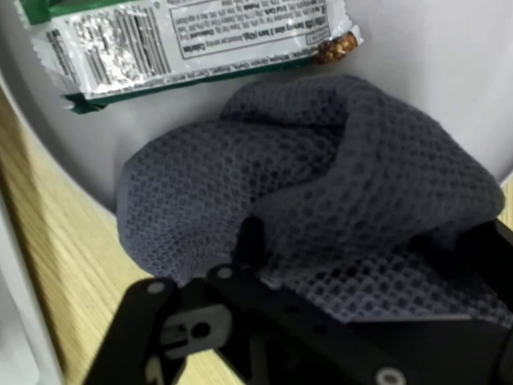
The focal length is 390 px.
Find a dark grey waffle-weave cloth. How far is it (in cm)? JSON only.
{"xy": [321, 158], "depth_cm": 14.2}
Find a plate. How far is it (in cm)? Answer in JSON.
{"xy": [478, 59], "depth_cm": 19.2}
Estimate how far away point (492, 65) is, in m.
0.194
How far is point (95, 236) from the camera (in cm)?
22.5
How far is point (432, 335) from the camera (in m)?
0.088
